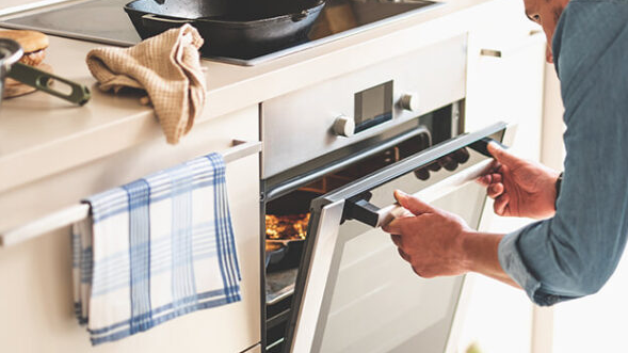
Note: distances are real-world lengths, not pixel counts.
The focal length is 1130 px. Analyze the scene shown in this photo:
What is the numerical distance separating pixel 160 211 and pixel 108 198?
9 centimetres

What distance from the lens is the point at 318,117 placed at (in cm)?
169

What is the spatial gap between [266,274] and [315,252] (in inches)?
4.5

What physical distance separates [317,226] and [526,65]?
81cm

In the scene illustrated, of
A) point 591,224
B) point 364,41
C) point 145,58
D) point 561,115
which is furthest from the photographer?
point 561,115

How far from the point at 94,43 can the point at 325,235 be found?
1.53 ft

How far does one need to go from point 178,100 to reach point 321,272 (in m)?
0.41

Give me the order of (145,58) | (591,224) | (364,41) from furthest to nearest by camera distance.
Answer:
(364,41), (145,58), (591,224)

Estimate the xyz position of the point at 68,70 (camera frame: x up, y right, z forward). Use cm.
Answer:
(15, -34, 158)

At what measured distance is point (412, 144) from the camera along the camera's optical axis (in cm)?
202

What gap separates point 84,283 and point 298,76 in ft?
1.46

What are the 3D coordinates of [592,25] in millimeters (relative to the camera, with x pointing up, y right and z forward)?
(169, 310, 1238)

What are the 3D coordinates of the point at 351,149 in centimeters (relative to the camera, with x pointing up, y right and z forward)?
(4, 6, 184)

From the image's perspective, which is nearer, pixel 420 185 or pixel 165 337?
pixel 165 337

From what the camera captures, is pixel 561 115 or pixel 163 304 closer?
pixel 163 304

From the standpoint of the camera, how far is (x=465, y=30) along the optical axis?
1.99 meters

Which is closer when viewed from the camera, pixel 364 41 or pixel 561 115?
pixel 364 41

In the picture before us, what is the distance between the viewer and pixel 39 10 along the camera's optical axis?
6.52ft

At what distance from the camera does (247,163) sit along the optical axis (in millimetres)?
1585

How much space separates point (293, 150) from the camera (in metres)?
1.67

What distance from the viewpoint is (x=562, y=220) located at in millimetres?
1266

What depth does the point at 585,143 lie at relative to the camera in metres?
1.24

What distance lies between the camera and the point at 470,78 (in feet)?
6.77
